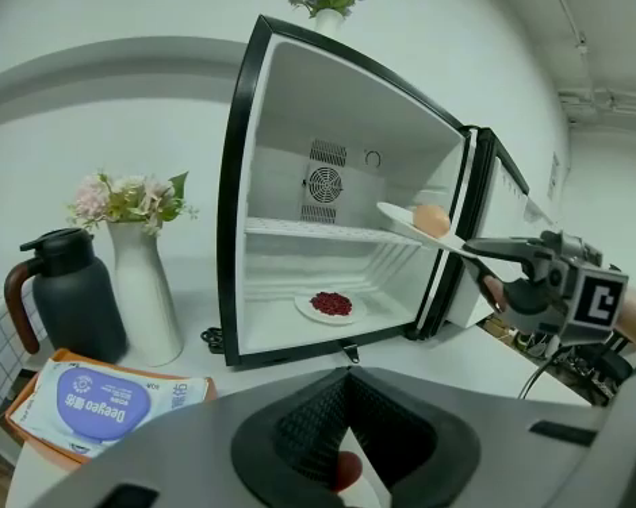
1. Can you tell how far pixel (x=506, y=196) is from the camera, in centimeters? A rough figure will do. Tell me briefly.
Looks like 39 centimeters.
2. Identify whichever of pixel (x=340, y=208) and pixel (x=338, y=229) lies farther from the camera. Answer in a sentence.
The farther one is pixel (x=340, y=208).
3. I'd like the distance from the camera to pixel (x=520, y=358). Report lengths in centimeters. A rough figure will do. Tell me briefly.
Estimated at 35 centimeters.
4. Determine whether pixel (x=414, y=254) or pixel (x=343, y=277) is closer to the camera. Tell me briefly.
Pixel (x=414, y=254), by the look of it.
